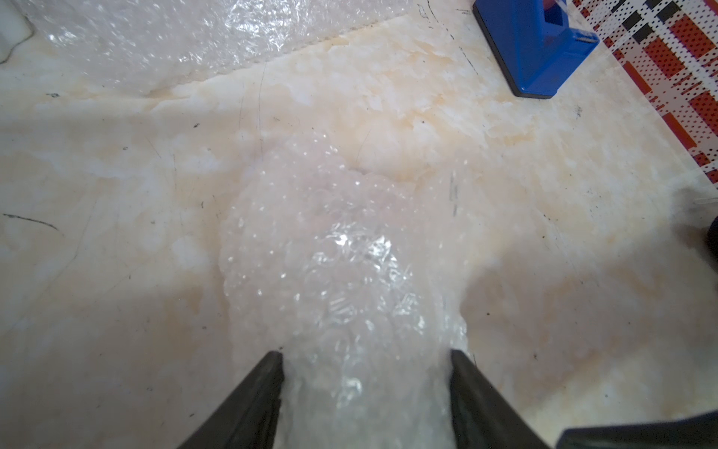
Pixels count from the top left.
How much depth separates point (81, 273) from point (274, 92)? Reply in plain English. Looks like 2.8 inches.
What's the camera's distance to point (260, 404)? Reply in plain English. Maybe 3.0 inches.
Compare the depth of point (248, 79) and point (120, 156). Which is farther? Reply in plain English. point (248, 79)
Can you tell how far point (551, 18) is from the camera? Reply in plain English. 10.9 inches from the camera.
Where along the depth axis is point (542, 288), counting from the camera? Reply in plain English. Roughly 8.1 inches.
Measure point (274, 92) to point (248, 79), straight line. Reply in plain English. ~0.8 inches
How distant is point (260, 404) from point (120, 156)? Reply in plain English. roughly 6.3 inches
